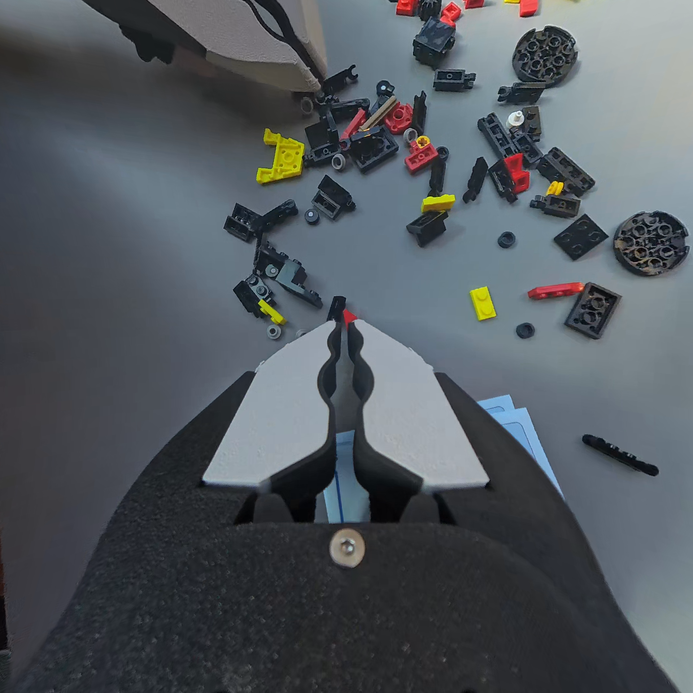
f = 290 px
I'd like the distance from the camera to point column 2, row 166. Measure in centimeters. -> 18.4 cm
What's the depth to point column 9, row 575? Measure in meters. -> 0.160 m
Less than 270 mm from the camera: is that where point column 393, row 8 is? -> yep
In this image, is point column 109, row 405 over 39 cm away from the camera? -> nope
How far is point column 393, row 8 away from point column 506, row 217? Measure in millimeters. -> 144 mm
